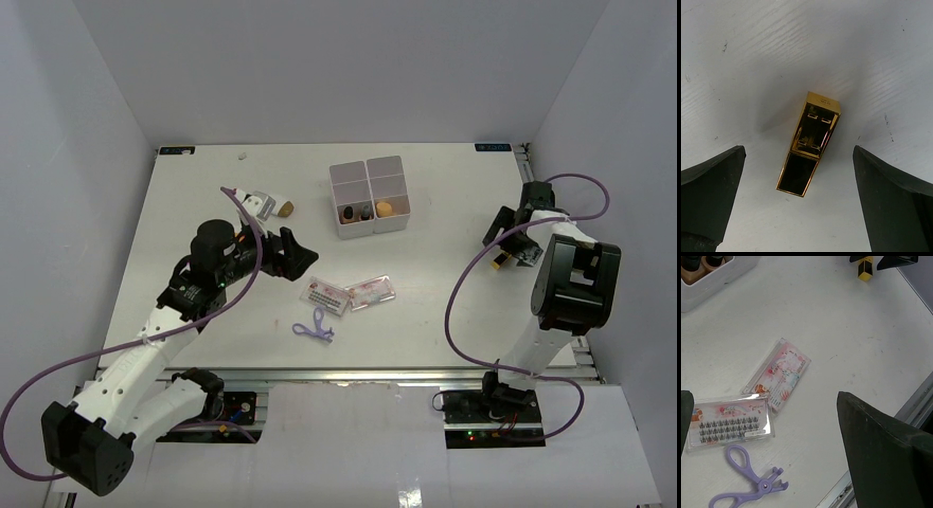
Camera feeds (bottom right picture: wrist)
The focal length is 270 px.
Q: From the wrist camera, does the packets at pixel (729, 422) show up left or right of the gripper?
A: Left
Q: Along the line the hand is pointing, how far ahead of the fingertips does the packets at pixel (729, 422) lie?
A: 8.8cm
